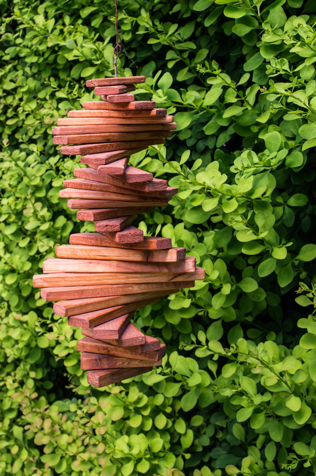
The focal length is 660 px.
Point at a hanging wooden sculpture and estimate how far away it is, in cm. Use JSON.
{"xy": [116, 242], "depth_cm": 97.1}
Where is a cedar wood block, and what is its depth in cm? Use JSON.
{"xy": [112, 279], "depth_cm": 96.2}
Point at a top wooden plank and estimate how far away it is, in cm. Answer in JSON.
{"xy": [115, 81], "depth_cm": 96.5}
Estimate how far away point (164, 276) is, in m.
0.992
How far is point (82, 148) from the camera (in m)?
0.938
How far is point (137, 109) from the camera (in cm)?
94.1
